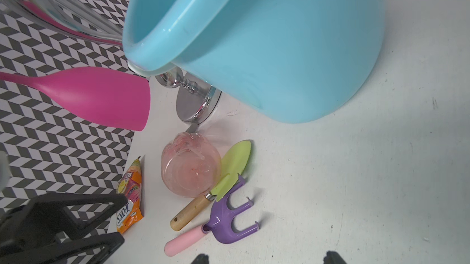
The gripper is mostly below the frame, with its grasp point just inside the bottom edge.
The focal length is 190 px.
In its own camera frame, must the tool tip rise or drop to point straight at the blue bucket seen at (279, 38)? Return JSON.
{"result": "up"}

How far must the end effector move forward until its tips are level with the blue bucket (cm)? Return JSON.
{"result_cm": 6.5}

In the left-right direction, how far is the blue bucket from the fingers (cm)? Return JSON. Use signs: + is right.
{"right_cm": 1.0}

